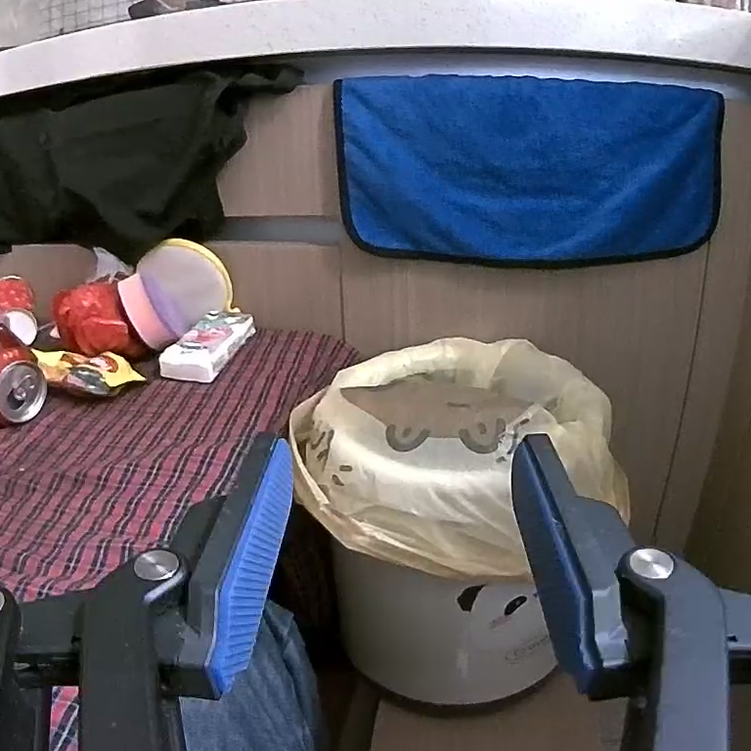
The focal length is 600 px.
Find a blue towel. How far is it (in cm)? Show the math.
Location: (492, 170)
Edges: (525, 265), (530, 77)
Span in pixels = sqrt((530 - 525)^2 + (265 - 77)^2) = 188 px
Actual span ≈ 17.4 cm
Distance from the camera = focal length * actual span / span in pixels = 600 * 17.4 / 188 = 55.5 cm
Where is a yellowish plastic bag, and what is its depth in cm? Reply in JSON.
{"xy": [405, 449], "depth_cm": 40.4}
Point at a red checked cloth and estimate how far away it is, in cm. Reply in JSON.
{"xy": [41, 507], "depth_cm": 33.6}
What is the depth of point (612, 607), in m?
0.069
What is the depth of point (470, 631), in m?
0.412
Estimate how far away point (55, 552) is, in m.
0.298
